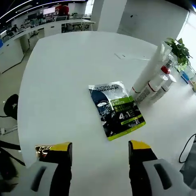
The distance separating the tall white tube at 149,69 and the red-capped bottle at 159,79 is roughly 3.1cm.
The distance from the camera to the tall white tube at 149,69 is 15.3cm.
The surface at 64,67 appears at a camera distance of 28.5cm.
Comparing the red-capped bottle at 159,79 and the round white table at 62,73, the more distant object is the round white table.
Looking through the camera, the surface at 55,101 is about 20.6cm away.
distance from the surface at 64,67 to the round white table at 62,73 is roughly 3.7cm
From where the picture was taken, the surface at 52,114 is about 18.6cm away.
